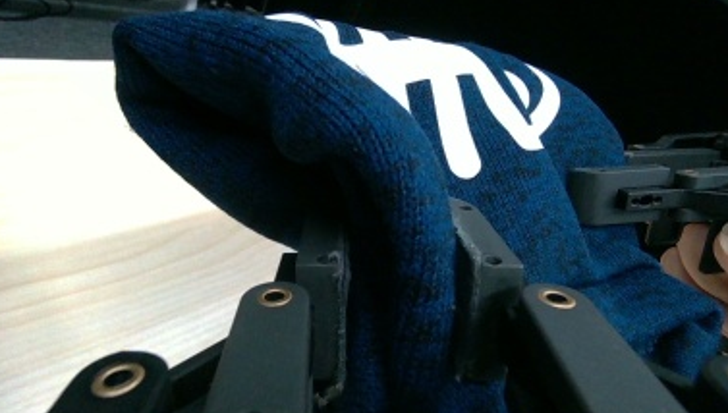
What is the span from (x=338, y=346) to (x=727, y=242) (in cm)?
17.5

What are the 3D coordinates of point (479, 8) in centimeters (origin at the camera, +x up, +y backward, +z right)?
(65.7, -139.3, 38.3)

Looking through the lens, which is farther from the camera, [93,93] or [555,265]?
[93,93]

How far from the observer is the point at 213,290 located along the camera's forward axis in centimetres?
29.3

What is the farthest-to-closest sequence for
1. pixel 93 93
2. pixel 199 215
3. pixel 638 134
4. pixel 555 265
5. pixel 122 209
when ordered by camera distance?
pixel 638 134
pixel 93 93
pixel 199 215
pixel 122 209
pixel 555 265

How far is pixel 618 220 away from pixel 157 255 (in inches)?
10.99

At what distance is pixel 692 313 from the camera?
0.152 metres

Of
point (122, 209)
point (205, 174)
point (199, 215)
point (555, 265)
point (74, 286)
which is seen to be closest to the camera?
point (205, 174)

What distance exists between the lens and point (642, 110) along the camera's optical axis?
1.258m

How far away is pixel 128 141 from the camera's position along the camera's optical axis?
35.3 centimetres

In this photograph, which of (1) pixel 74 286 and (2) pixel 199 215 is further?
(2) pixel 199 215

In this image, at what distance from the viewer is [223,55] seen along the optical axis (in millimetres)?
85

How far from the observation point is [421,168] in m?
0.079

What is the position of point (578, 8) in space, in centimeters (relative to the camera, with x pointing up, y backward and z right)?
(60.2, -128.0, 65.1)

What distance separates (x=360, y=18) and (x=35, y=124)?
1.375m

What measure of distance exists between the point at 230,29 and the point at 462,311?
0.239 feet

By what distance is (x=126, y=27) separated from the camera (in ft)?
0.301

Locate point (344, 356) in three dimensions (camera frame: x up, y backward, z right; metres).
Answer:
(-0.029, -0.080, -0.004)

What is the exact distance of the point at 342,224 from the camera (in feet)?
0.295

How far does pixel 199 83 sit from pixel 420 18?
1.550m

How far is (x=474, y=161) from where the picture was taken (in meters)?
0.129

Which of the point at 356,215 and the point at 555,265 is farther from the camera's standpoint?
the point at 555,265

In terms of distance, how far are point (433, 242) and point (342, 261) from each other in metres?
0.017
